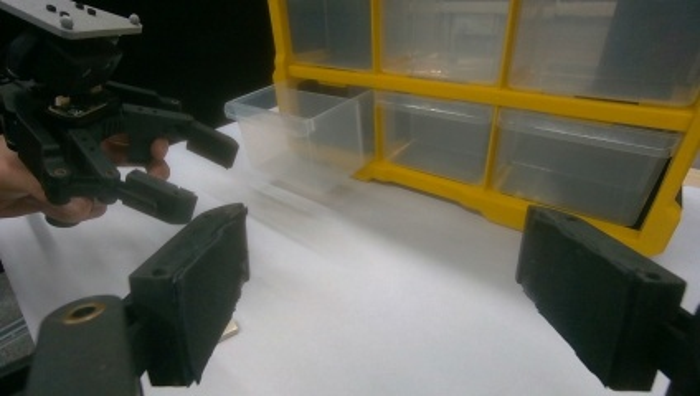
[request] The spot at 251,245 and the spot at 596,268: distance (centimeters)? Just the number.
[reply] 29
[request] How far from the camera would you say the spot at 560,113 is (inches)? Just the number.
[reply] 10
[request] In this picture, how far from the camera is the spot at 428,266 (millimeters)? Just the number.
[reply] 290
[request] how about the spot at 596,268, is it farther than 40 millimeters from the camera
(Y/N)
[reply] Y
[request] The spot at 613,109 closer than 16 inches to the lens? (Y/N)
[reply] Y
